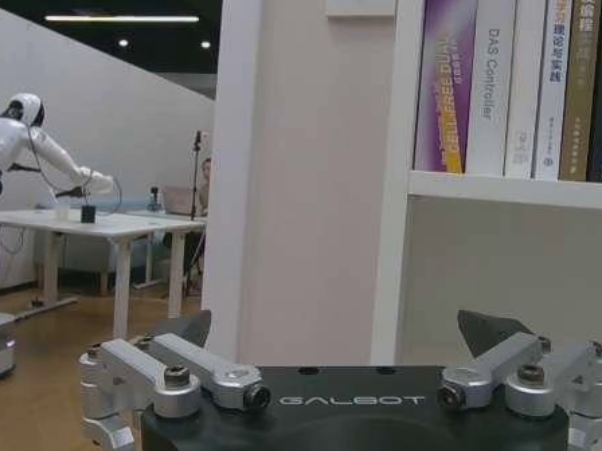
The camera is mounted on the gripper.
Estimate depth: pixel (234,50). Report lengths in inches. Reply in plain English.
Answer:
Seen from the camera, pixel (234,50) lies at a depth of 25.6 inches.
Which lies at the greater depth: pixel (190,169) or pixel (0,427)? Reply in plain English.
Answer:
Of pixel (190,169) and pixel (0,427), the more distant from the viewpoint is pixel (190,169).
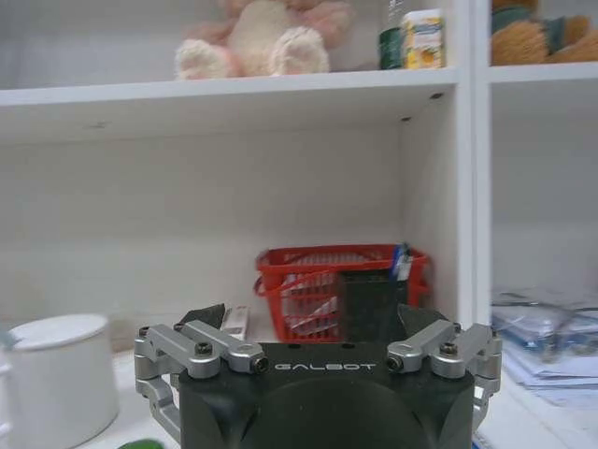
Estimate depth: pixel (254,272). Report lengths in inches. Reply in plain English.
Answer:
Seen from the camera, pixel (254,272) lies at a depth of 26.2 inches.
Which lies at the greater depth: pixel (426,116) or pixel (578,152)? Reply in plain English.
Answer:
Of pixel (426,116) and pixel (578,152), the more distant from the viewpoint is pixel (578,152).
